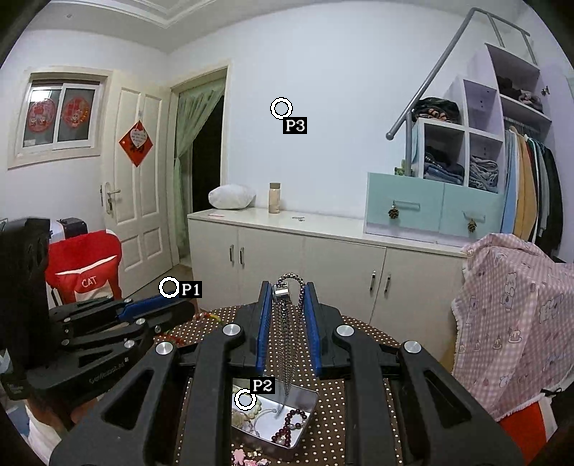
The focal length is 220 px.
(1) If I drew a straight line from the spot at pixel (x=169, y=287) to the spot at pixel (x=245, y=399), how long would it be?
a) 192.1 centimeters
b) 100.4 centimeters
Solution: a
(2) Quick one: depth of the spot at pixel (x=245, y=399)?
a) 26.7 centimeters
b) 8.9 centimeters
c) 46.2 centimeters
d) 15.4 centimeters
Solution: a
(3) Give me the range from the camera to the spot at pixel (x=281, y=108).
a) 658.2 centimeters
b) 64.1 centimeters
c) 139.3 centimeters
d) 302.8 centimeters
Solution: c
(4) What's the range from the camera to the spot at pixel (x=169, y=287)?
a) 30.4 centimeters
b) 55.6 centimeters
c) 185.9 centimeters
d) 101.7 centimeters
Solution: c
